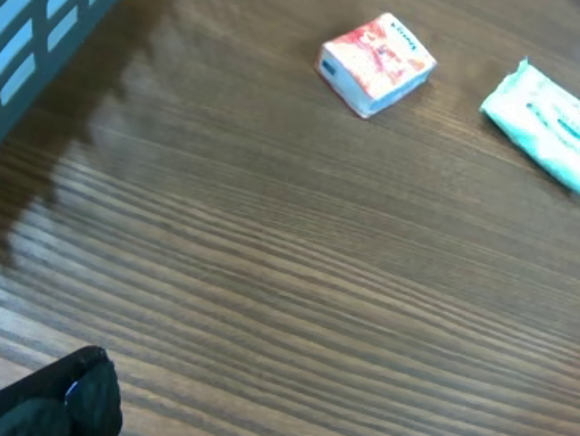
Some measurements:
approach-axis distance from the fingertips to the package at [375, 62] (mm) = 284
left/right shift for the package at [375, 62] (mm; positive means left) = -7
